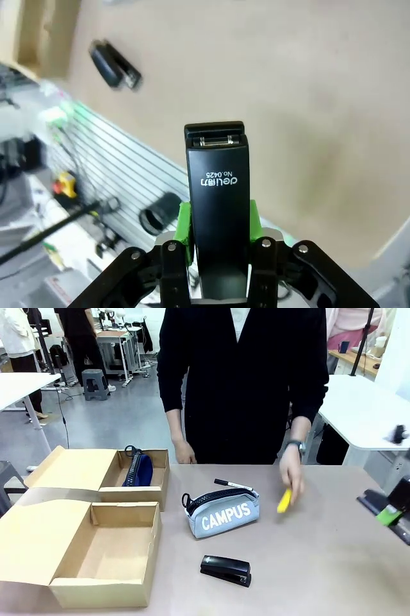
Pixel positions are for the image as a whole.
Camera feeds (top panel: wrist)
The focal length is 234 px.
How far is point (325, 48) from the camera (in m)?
0.24
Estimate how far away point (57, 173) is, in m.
0.91
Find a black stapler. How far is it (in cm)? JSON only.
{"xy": [217, 211], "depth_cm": 10.4}
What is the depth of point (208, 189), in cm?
10.3
